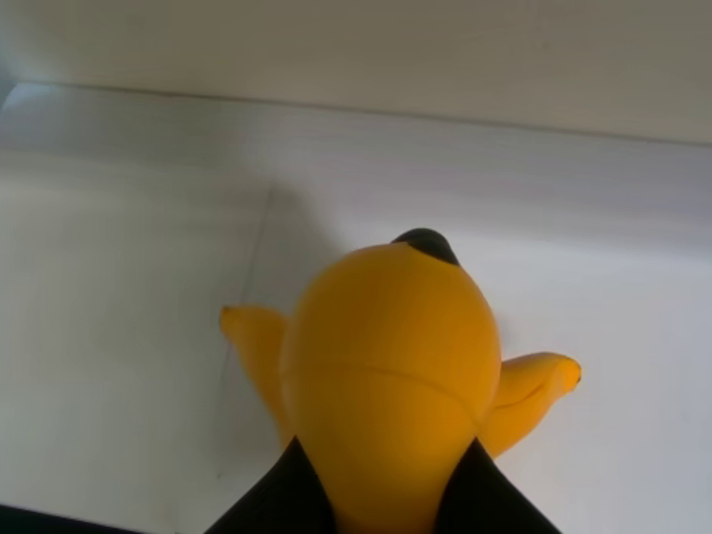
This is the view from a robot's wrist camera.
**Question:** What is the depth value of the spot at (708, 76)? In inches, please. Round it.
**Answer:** Its depth is about 8 inches.

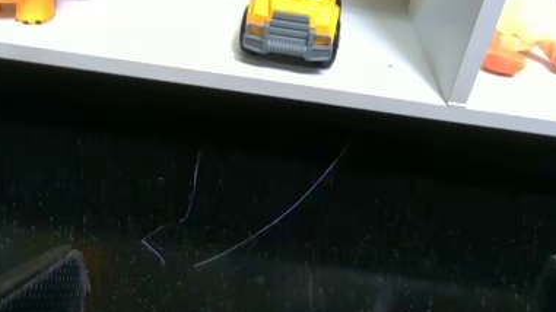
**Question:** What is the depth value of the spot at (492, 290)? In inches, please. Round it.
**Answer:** Its depth is about 12 inches.

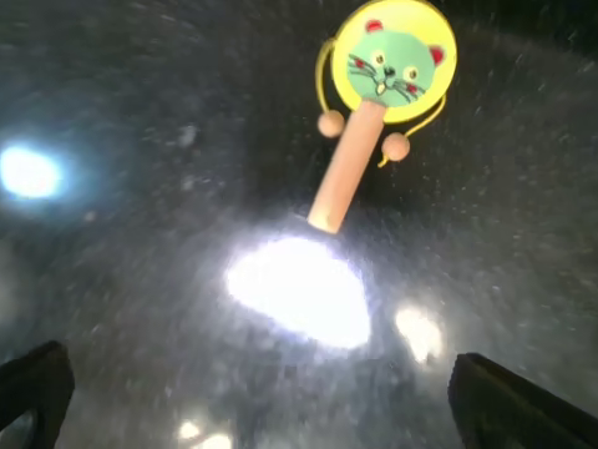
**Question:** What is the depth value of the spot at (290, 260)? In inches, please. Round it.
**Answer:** Its depth is about 8 inches.

